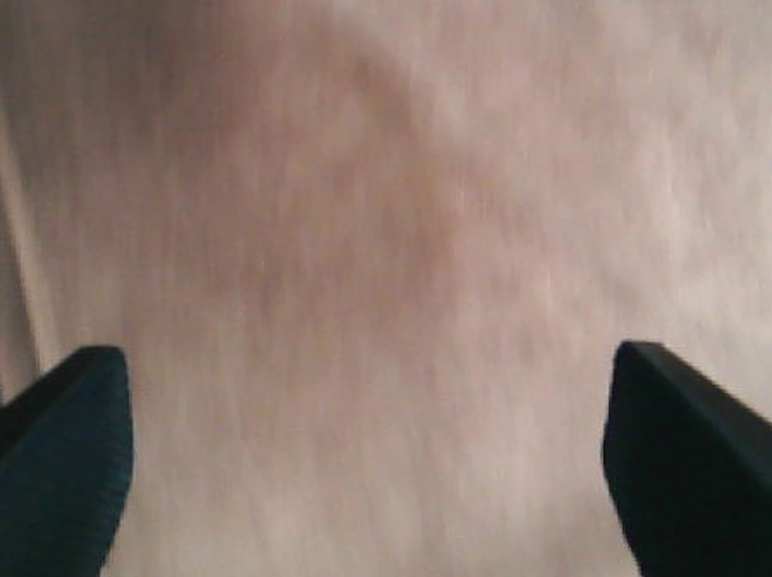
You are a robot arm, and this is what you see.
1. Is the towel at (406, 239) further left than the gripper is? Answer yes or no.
no
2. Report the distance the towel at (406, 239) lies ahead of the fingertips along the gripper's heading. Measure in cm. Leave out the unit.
8.6
